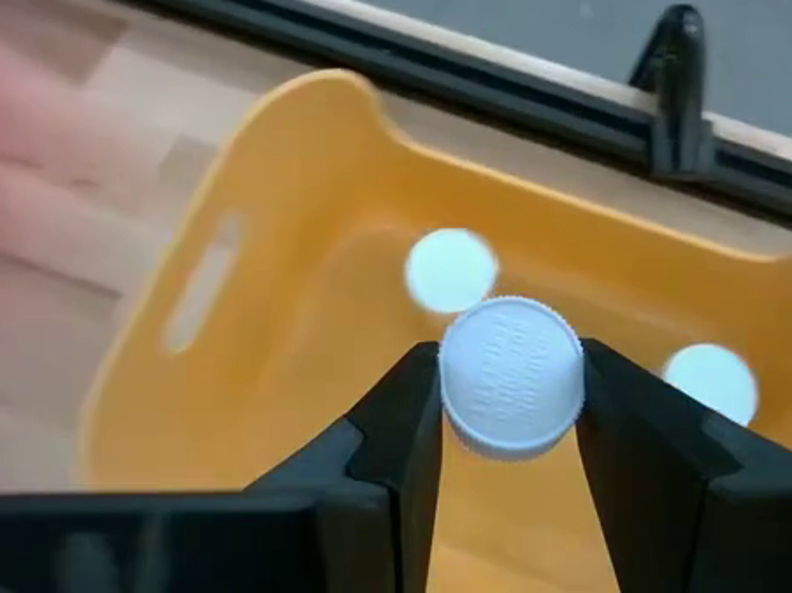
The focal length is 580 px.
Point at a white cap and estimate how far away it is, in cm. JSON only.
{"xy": [511, 353], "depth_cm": 10.0}
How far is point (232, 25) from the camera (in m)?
0.264
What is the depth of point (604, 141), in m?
0.239
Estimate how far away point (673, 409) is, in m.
0.076
